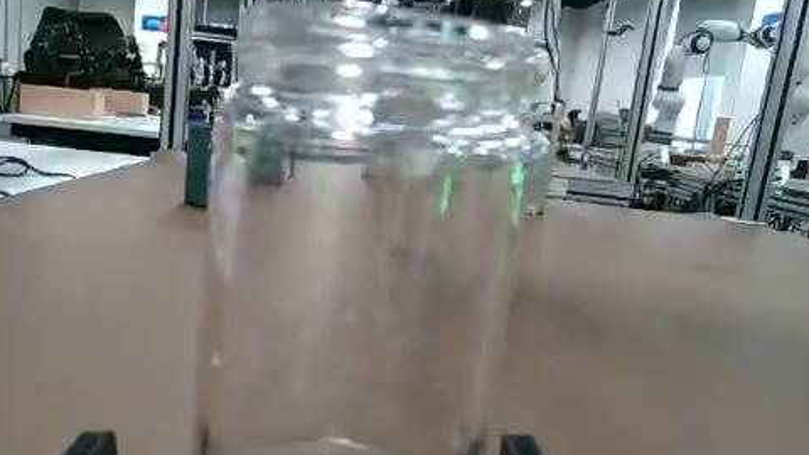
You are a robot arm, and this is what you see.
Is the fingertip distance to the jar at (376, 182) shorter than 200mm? yes
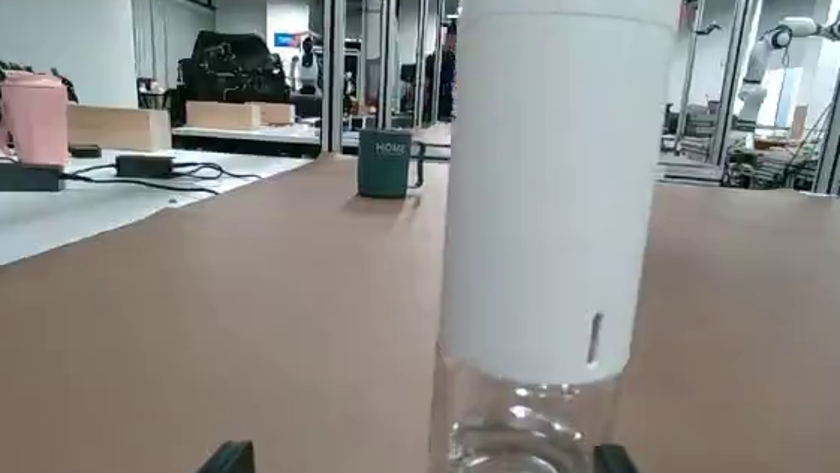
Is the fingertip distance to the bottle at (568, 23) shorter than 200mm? yes
